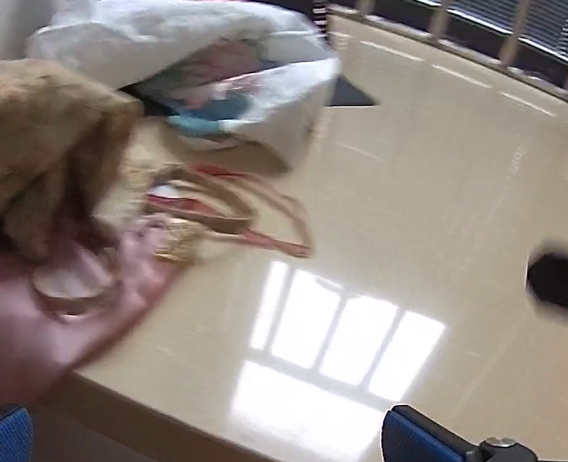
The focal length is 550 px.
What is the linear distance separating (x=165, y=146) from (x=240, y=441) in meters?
0.246

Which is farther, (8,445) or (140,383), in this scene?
(140,383)

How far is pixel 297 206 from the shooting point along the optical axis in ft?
1.217

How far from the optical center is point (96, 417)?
0.234m

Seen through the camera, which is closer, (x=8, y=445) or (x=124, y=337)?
(x=8, y=445)

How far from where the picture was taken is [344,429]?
239mm

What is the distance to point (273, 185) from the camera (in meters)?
0.390

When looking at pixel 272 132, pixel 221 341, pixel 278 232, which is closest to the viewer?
pixel 221 341

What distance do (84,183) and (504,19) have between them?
2.710 ft

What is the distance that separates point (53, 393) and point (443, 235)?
0.932 feet

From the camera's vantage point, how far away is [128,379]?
232 millimetres

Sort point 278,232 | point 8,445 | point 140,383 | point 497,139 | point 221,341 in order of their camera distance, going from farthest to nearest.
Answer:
point 497,139 > point 278,232 > point 221,341 > point 140,383 > point 8,445

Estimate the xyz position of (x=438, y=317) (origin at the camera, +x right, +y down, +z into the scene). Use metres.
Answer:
(0.093, 0.050, 0.316)

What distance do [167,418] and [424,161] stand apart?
34.4 centimetres

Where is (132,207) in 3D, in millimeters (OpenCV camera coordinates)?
(-85, -14, 301)

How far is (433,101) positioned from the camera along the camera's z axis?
622mm

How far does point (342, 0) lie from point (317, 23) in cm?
35.4

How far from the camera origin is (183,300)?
0.919 ft

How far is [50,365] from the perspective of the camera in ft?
0.739

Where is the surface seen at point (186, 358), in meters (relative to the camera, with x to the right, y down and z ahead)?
(-0.045, 0.060, 0.251)

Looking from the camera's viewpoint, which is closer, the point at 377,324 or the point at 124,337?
the point at 124,337

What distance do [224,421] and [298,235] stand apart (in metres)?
0.149

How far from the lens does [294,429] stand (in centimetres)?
23.3
